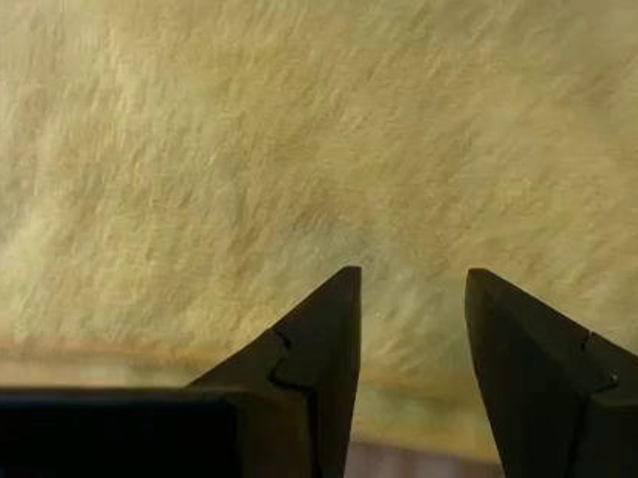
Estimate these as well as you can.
**fingertips to the cloth @ <218, 111>, forward component along the gripper's pointing direction only (cm)? Number only.**
4.7

**Up or down from the gripper's aim in the wrist cam: how far to the cloth @ <218, 111> (cm)?**
3.3 up

**Tell me the sideways offset of the cloth @ <218, 111> relative to the end effector. Answer in cm.**
5.6 to the left

